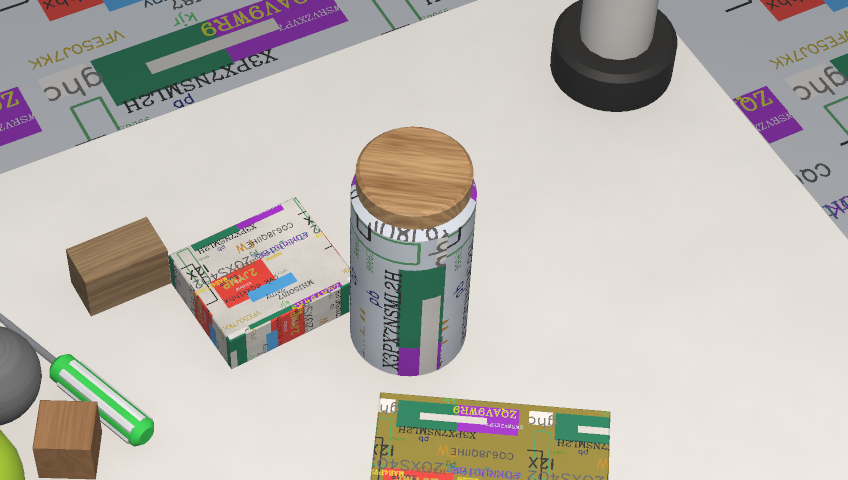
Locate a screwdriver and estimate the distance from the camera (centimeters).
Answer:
(95, 390), 118.5 centimeters

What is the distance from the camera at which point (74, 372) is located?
1192 mm

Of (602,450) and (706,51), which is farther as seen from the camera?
(706,51)

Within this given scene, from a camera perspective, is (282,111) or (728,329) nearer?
(728,329)

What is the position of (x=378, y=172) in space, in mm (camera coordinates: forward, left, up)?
(1117, 24, 36)

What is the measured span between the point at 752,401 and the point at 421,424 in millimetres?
218

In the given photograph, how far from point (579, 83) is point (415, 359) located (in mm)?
243

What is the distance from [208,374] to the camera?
3.991 ft

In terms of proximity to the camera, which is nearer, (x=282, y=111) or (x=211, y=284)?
(x=211, y=284)

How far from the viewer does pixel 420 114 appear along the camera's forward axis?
134.8 centimetres

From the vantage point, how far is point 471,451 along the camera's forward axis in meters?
1.10

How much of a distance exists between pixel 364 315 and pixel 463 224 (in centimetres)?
9.7

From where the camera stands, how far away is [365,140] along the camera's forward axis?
1.33 metres

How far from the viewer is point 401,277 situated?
1140 millimetres

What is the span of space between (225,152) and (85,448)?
0.25m

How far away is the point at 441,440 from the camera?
1.11 metres

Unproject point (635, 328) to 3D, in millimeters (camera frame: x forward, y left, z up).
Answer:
(1246, -126, -53)

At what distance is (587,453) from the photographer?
3.628 ft
